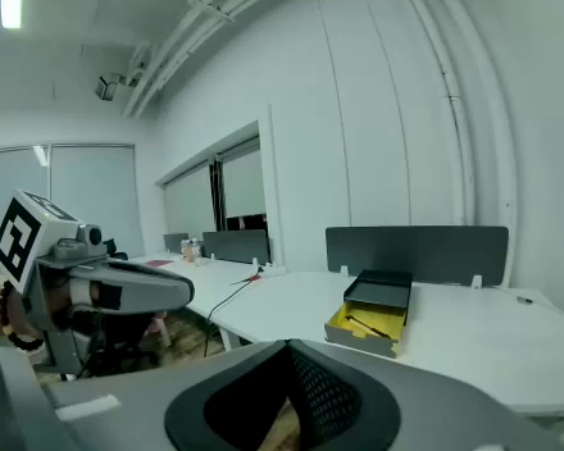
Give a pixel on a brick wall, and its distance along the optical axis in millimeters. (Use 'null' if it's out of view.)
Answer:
null
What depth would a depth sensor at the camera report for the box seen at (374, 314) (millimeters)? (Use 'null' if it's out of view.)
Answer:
530 mm
